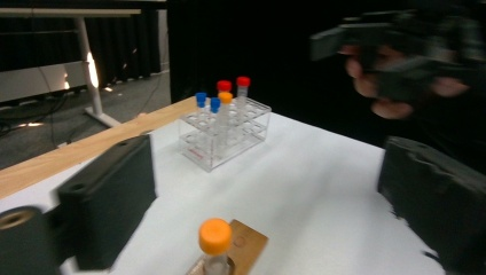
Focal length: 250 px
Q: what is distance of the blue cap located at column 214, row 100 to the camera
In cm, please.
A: Approx. 36.9 centimeters.
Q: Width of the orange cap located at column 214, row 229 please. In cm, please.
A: Approx. 1.9 centimeters.
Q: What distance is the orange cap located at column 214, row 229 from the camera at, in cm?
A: Approx. 15.8 centimeters.
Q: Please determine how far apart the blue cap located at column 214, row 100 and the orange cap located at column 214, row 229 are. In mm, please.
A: Approx. 241 millimeters.
